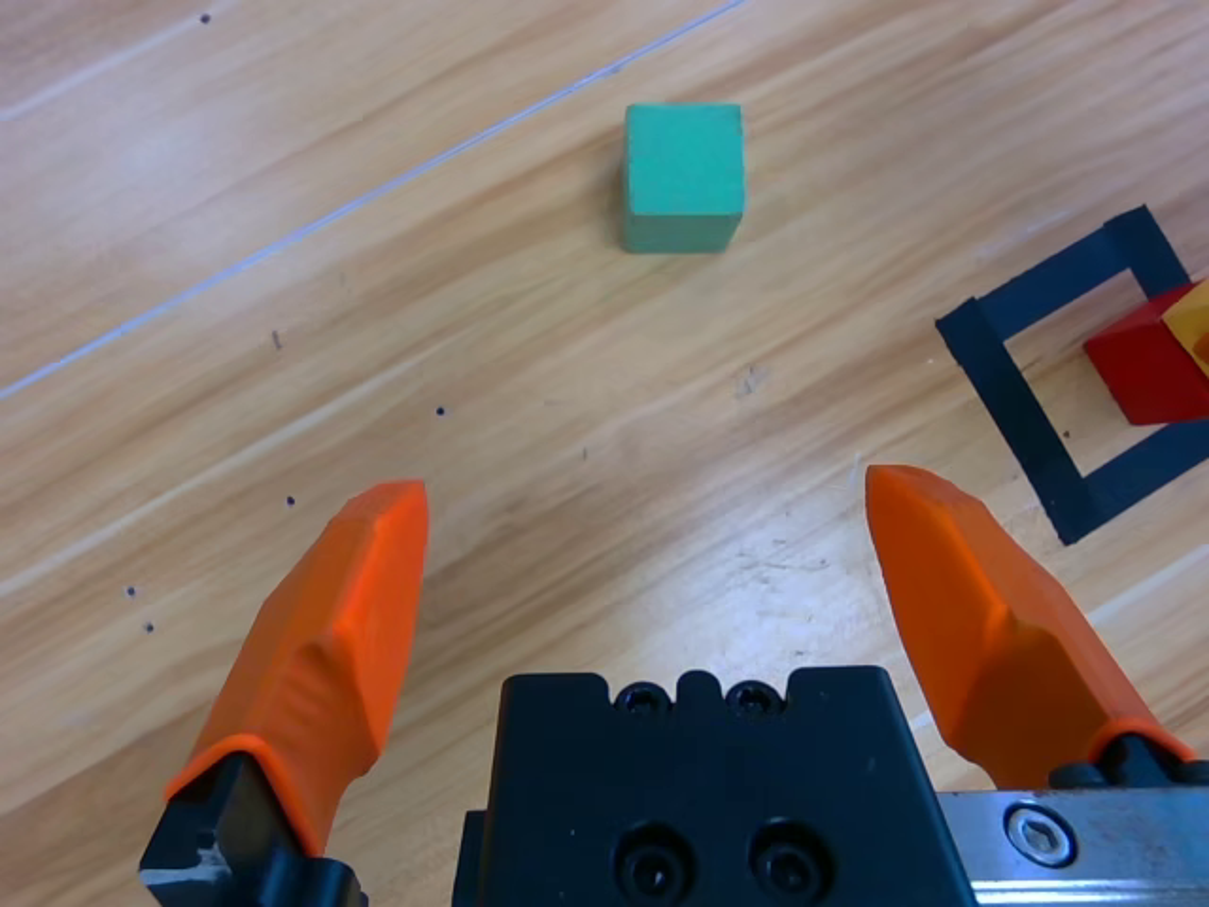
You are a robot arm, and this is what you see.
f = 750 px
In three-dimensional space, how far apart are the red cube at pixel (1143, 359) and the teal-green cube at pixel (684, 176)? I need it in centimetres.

Around 18.4cm

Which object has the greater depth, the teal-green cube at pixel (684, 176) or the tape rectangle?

The tape rectangle

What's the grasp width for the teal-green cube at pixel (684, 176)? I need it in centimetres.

Around 4.4cm

